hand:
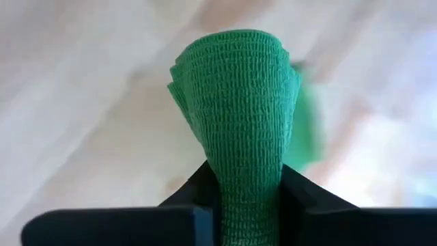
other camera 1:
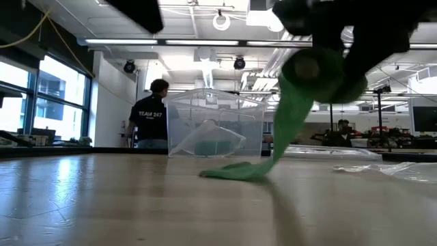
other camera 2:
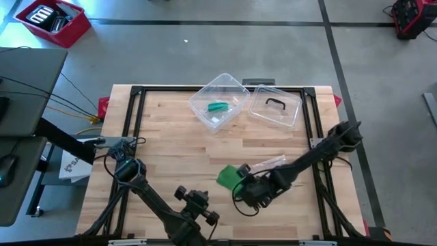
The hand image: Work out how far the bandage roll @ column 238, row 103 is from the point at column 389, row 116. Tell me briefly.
26.7 cm or so.
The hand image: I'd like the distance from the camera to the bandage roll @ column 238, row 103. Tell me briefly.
About 7.8 cm from the camera.
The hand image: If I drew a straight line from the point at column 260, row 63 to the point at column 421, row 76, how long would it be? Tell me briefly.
approx 30.9 cm
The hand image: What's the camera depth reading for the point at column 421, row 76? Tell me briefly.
The depth is 27.7 cm.
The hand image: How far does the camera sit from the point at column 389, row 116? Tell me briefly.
Around 26.2 cm.
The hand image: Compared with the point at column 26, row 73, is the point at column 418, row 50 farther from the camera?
Yes
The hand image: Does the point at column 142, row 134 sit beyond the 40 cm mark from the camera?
No
